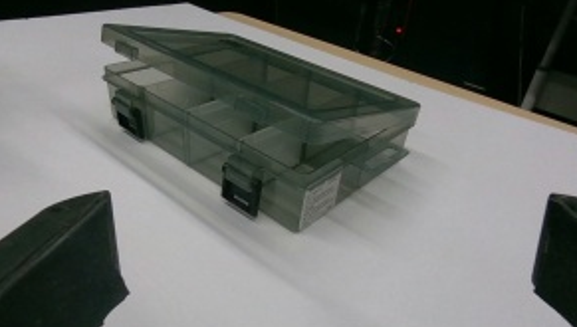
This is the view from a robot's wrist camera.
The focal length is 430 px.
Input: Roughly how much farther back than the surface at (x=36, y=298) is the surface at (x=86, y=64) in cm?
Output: 36.7 centimeters
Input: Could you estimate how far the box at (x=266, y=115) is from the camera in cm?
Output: 22.8 centimeters
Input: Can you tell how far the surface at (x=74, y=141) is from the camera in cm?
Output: 30.6 centimeters
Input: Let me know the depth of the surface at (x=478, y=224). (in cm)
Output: 27.1 centimeters
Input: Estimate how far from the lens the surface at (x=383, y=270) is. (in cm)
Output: 22.8 centimeters
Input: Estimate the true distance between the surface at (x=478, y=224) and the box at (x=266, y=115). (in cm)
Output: 15.3 centimeters
